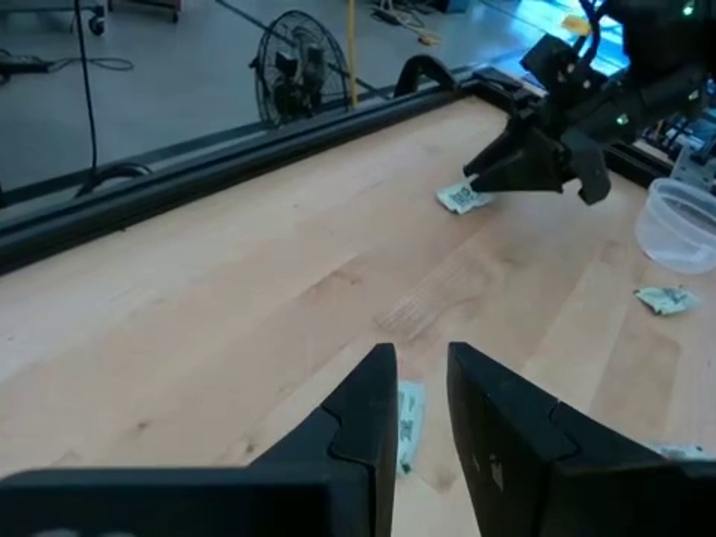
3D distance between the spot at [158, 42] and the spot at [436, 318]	274.0cm.
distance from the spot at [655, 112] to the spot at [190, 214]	37.1cm.
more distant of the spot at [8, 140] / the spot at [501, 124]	The spot at [8, 140].
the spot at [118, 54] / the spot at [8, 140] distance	90.3cm.
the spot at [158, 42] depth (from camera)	253.8cm.
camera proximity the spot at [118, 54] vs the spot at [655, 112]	The spot at [655, 112].
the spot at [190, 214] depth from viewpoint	34.4cm.
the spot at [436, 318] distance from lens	33.0cm.
